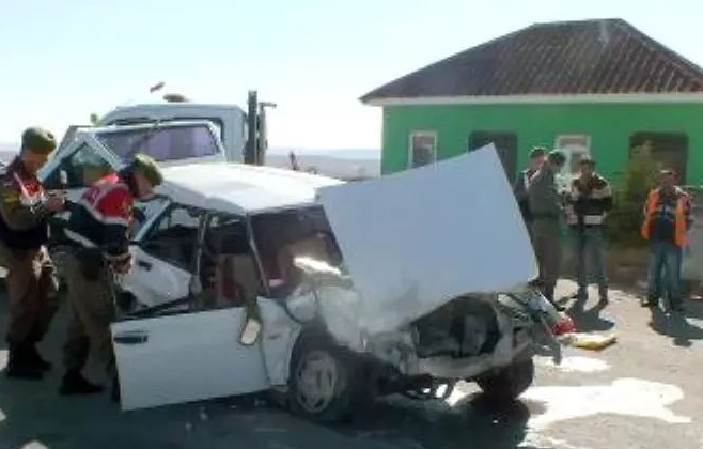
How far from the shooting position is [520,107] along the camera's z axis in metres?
18.5

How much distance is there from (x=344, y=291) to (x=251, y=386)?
36.1 inches

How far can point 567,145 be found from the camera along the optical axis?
59.0 ft

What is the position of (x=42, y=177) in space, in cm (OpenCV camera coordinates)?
(-347, -52, 1034)

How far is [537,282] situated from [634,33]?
34.6 ft

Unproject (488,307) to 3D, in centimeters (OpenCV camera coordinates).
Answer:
(87, 53, 584)

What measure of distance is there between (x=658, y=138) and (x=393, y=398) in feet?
39.5

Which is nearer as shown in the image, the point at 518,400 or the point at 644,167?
the point at 518,400

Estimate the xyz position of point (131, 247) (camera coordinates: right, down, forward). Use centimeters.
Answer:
(-171, 18, 713)

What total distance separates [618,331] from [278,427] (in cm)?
474

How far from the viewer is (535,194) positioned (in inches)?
410

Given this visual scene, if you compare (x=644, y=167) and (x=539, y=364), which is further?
(x=644, y=167)

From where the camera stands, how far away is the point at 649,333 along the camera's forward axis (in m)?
9.36

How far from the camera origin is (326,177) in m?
8.25

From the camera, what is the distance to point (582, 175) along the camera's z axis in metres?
10.7

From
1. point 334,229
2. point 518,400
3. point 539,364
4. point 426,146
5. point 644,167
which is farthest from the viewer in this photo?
point 426,146

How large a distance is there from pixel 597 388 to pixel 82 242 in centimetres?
400

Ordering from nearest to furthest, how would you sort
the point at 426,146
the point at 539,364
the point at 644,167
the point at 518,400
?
1. the point at 518,400
2. the point at 539,364
3. the point at 644,167
4. the point at 426,146

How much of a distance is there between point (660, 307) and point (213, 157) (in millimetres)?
5640

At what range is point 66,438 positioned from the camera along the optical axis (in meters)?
5.63

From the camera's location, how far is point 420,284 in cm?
540

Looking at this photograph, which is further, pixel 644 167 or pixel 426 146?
pixel 426 146

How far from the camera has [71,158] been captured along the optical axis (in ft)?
34.2
